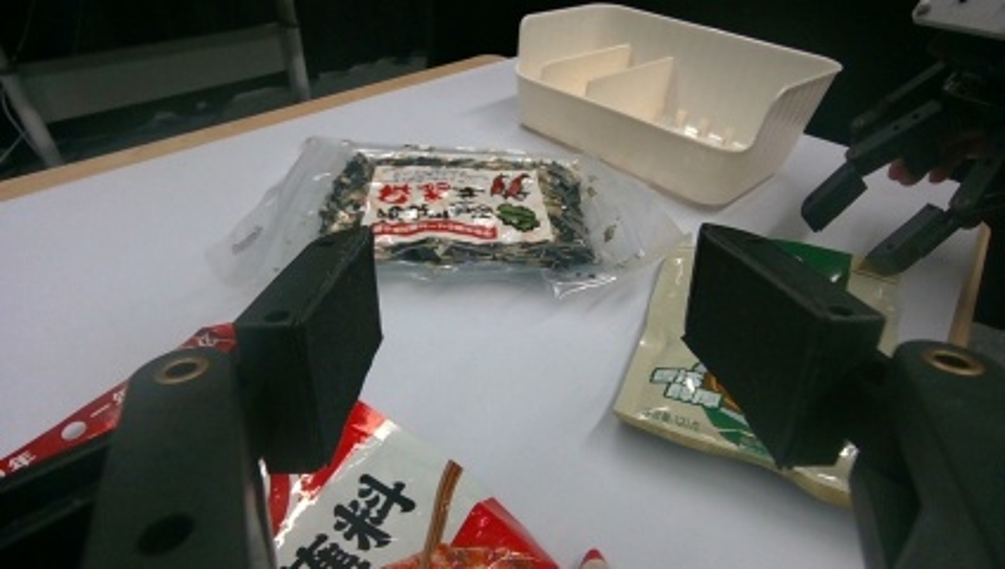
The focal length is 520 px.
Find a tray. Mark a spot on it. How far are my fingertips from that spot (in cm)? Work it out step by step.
Where the fingertips would meet: pixel (525, 262), depth ≈ 10.8 cm
Tray: pixel (676, 96), depth ≈ 48.7 cm
Ahead = object depth - fingertip depth = 48.7 - 10.8 = 37.9 cm
Right of the fingertips ≈ 16.1 cm
Down from the fingertips ≈ -17.5 cm
Distance = √(ahead² + right² + down²) = √(37.9² + 16.1² + (-17.5)²) = 44.7 cm
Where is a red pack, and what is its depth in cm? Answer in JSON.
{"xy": [392, 508], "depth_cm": 19.1}
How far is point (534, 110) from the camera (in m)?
0.46
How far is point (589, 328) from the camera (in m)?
0.28
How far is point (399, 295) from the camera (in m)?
0.29
